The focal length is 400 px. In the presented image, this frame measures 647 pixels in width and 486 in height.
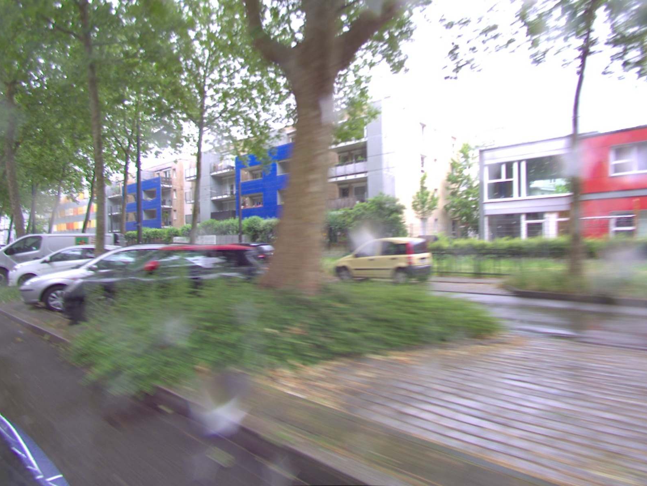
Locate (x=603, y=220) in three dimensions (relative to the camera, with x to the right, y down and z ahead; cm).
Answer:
(1548, -123, 2166)

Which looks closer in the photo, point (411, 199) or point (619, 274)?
point (619, 274)

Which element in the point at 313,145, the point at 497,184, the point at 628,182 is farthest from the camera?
the point at 497,184

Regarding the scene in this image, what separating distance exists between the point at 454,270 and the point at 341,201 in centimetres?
1973

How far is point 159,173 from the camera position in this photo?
5898 centimetres

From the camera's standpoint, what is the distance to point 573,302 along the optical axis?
939cm

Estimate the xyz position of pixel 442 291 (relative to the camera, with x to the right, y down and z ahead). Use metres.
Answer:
(1.83, 0.73, 6.16)

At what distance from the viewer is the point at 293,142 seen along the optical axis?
6.07 metres

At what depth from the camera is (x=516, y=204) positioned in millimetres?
26777

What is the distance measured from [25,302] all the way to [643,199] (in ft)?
85.2

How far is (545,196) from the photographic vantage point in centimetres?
2551

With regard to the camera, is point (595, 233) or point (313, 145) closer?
point (313, 145)

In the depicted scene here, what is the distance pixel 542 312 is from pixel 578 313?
79cm

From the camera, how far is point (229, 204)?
47.5 metres

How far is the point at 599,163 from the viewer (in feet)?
71.4

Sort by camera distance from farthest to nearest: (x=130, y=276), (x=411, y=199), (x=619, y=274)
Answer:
1. (x=411, y=199)
2. (x=619, y=274)
3. (x=130, y=276)

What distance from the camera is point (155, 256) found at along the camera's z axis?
6539 millimetres

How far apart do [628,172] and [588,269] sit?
15712mm

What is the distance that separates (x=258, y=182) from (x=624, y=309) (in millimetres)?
35630

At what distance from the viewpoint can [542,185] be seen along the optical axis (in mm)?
25699

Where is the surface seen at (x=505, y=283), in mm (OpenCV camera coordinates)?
(4897, 1051, 10651)

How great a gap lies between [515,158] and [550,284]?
65.7 ft

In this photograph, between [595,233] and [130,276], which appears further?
[595,233]
